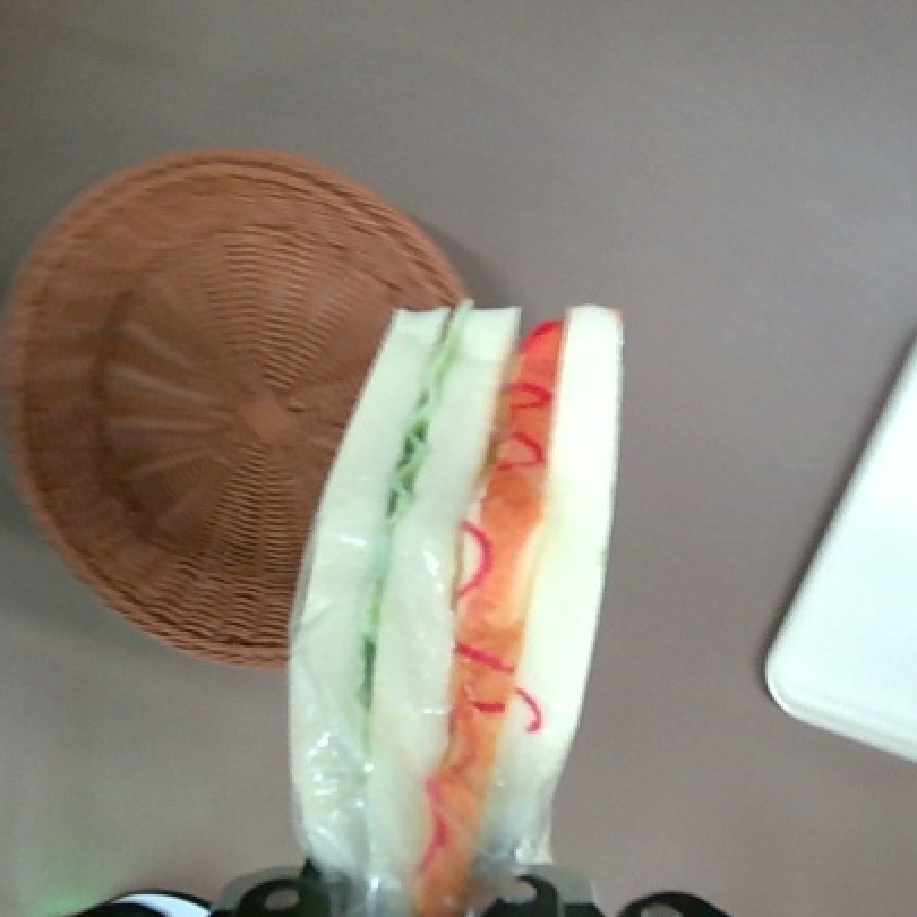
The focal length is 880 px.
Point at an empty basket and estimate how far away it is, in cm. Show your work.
Position in the image: (198, 399)
Endpoints: (92, 588), (302, 161)
Span in pixels = √((302 - 92)² + (588 - 161)²) = 476 px
Physical span ≈ 27.9 cm
Depth = focal length × physical span / span in pixels = 880 × 27.9 / 476 = 51.6 cm
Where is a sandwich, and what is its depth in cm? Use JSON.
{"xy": [463, 637], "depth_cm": 14.0}
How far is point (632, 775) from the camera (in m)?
0.598
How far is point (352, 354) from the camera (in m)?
0.513
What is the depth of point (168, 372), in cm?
52.8
